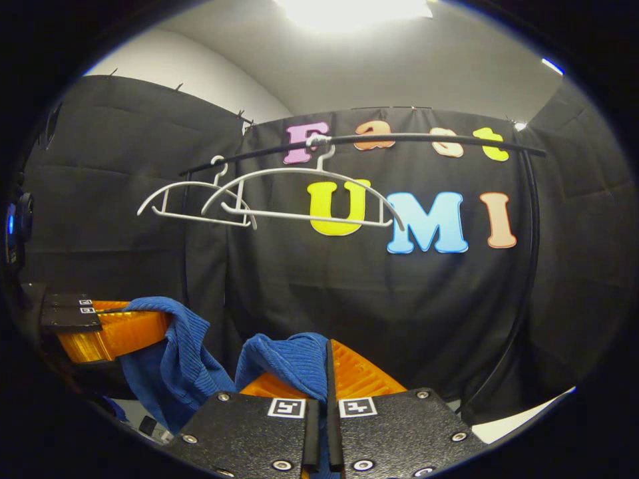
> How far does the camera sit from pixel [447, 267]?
77.4 cm.
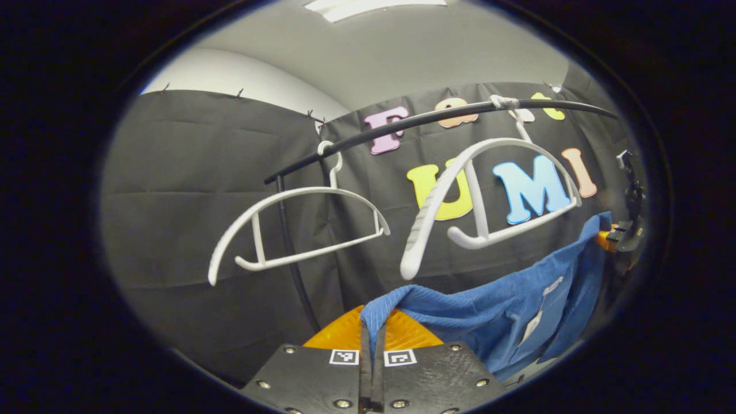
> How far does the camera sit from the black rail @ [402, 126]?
24.3 cm.
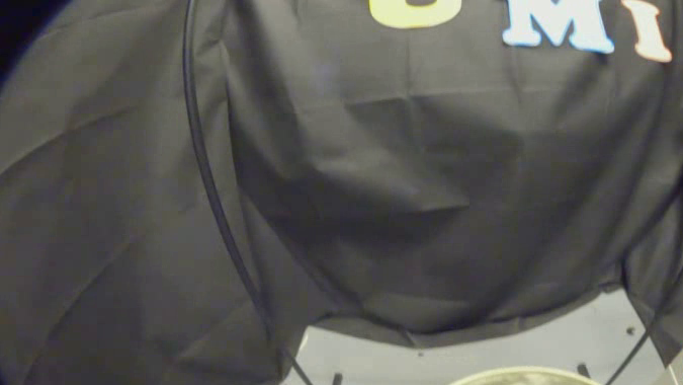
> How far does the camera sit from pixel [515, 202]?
84.6 cm.
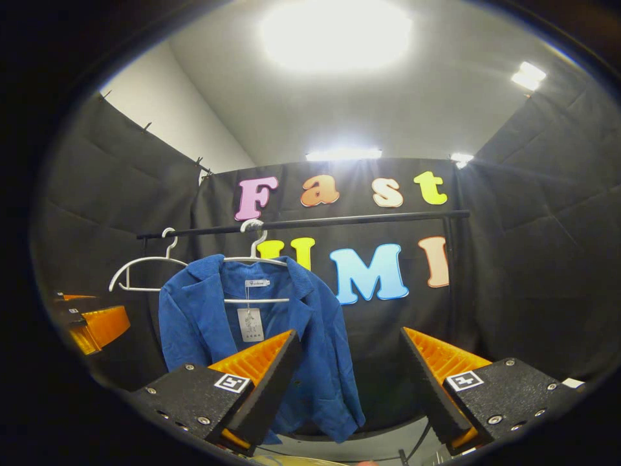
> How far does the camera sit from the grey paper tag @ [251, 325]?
39.7 cm.
